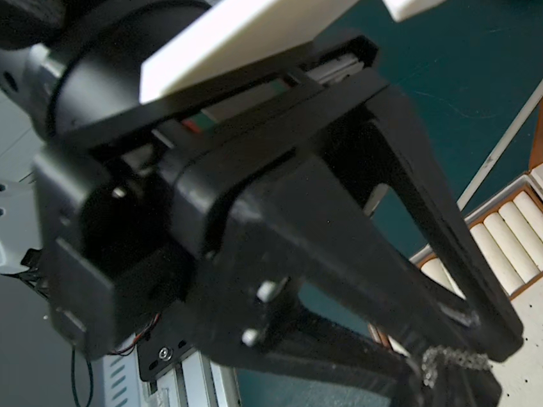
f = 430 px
Relative to the camera, the point at <69, 355> is deeper than the point at <358, 62> by 46.1 centimetres.
The depth of the point at <96, 6> is 14.5 centimetres.
Measured from the camera, the point at <159, 356> is 51.3 centimetres away.
The point at <146, 358> lies at roughly 52.3 centimetres from the camera.
From where the picture was taken, the point at <170, 90> is about 11.3 centimetres away.
The direct distance between the point at <358, 62> and the point at <159, 356> works out to 43.3 centimetres.
The distance between the camera and the point at <92, 97> comes out to 13.6 centimetres.
Measured point to point, the point at <69, 355> and the point at <92, 97> are 52.3 centimetres apart.
